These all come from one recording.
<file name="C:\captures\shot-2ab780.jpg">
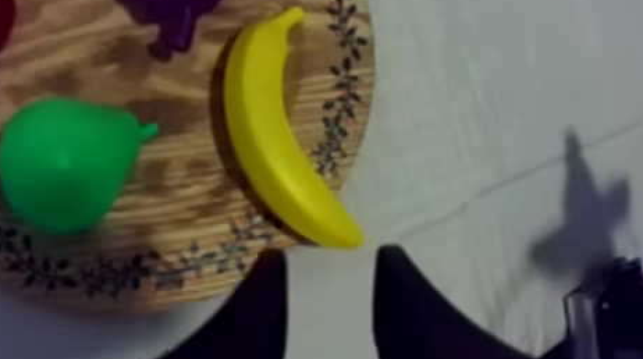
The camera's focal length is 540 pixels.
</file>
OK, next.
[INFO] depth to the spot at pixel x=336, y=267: 36.0 cm.
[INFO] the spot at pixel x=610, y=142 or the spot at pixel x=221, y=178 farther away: The spot at pixel x=610, y=142.
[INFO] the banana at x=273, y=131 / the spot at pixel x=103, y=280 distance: 13.3 cm.
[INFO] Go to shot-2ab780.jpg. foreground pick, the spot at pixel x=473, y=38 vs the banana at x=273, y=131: The banana at x=273, y=131.
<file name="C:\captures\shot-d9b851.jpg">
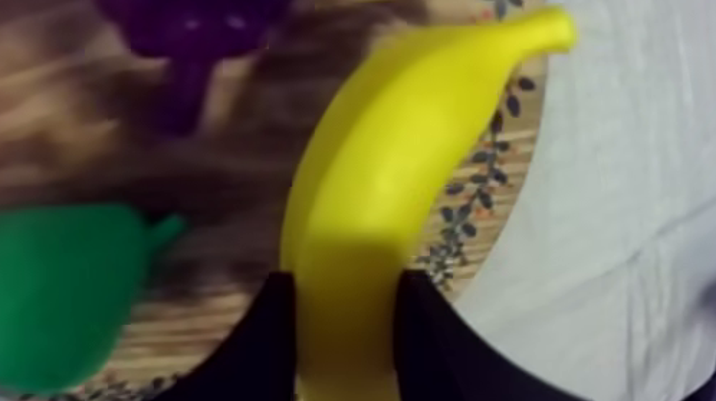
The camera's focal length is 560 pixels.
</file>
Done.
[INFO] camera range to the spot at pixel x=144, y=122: 19.5 cm.
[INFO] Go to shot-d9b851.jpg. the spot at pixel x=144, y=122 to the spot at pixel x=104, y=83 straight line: 2.1 cm.
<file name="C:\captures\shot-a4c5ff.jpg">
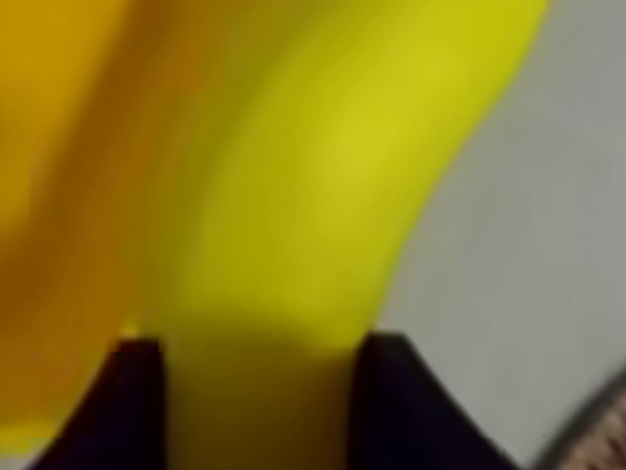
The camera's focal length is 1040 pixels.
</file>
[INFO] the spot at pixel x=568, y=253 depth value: 44.5 cm.
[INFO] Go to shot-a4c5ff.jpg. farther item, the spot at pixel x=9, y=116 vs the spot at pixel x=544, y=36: The spot at pixel x=544, y=36.
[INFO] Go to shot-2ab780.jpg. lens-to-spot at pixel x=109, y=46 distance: 30.5 cm.
